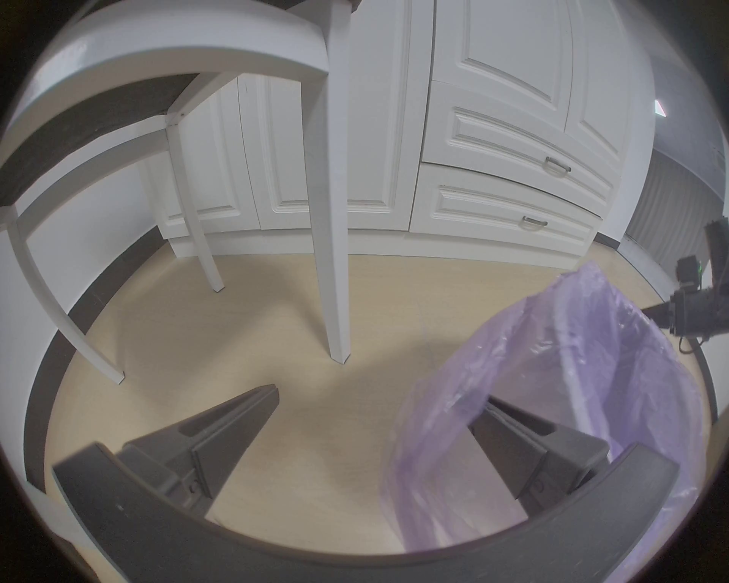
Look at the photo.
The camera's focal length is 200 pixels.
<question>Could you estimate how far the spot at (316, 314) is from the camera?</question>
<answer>Depth: 38.7 cm.</answer>
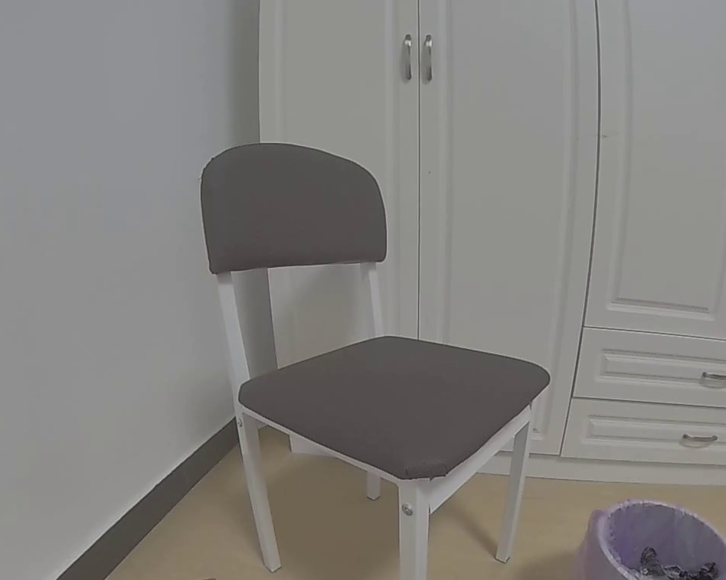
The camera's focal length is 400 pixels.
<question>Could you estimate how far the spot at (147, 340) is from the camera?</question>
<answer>Depth: 90.2 cm.</answer>
